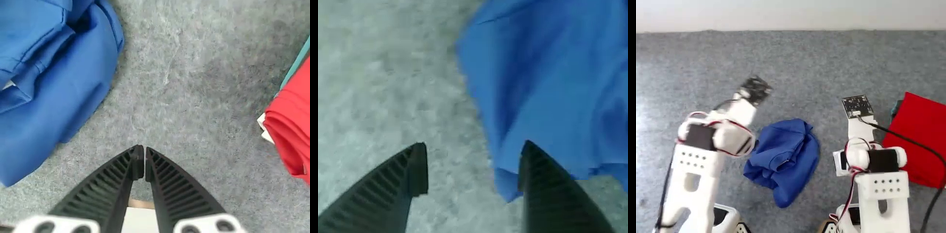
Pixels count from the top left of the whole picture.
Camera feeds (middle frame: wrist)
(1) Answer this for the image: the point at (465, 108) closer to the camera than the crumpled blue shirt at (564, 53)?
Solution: No
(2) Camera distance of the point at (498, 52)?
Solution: 20.8 cm
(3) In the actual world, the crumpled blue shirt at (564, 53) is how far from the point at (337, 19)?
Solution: 17.4 cm
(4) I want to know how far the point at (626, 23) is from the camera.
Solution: 18.2 cm
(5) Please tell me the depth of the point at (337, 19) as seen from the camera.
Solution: 25.2 cm
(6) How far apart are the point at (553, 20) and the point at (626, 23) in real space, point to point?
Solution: 3.9 cm
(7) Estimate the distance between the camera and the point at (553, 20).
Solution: 20.0 cm
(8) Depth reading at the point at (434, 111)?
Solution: 24.8 cm
